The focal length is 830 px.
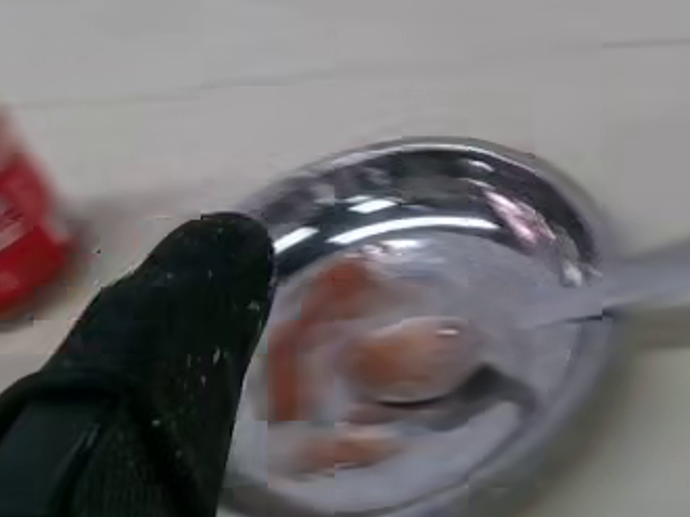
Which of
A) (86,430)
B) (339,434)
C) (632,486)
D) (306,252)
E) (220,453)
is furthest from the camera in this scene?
(306,252)

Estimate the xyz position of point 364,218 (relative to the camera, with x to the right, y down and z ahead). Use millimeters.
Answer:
(7, -13, 272)

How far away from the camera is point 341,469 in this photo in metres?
0.214

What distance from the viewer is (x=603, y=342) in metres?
0.194

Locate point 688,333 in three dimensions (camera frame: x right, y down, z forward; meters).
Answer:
(0.089, 0.020, 0.208)

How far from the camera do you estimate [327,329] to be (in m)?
0.255

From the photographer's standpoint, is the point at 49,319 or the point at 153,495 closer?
the point at 153,495

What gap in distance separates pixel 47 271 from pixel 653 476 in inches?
8.57

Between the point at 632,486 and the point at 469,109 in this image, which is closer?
the point at 632,486

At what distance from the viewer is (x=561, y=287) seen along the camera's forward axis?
8.44 inches

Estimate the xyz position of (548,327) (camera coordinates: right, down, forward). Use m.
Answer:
(0.052, 0.017, 0.207)

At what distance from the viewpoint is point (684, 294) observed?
0.217 m

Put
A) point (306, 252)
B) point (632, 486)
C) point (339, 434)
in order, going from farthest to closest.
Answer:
point (306, 252) > point (339, 434) > point (632, 486)

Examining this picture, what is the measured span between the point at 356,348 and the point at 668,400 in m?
0.089

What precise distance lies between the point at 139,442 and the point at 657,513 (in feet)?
0.463

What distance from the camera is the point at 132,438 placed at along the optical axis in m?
0.070

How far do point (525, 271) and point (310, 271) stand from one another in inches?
2.93

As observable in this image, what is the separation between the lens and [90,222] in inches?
13.10

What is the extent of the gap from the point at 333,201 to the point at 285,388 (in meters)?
0.065

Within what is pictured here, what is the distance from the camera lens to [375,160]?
270 millimetres

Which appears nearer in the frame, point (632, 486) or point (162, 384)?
point (162, 384)

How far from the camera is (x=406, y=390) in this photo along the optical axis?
225 millimetres
